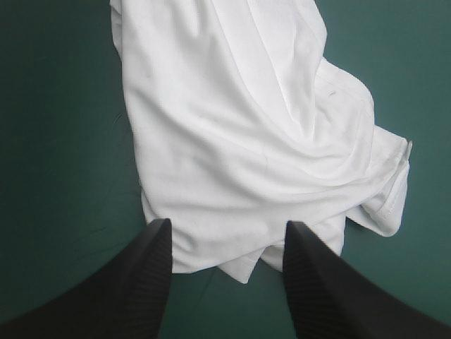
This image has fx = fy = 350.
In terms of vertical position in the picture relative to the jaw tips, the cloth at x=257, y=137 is further up.
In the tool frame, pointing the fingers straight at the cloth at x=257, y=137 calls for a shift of 0.027 m right and 0.023 m down.
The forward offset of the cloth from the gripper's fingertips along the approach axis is 0.190 m.
